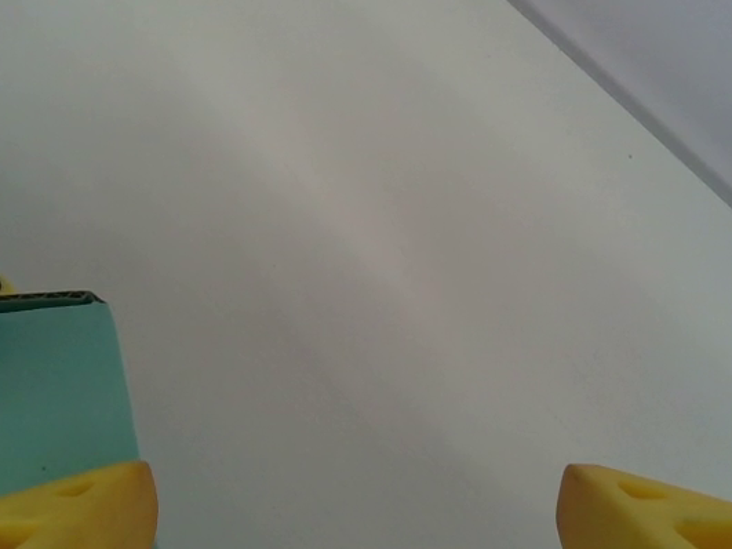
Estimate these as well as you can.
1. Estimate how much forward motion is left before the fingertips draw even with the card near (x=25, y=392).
0.5 in
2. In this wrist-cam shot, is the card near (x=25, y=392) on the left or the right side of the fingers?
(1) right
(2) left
2
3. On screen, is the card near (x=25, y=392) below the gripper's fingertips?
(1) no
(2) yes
1
